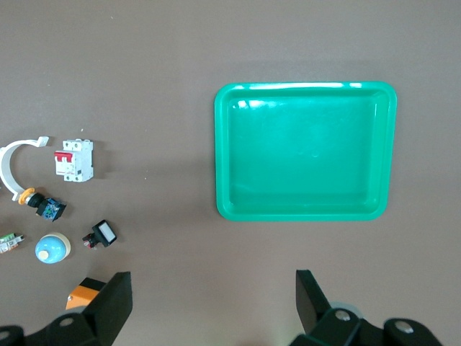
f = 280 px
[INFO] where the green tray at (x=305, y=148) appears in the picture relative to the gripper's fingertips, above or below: Above
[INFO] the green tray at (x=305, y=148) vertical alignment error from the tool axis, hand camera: Up: 6.6 cm
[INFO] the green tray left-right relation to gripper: Right
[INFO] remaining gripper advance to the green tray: 39.3 cm
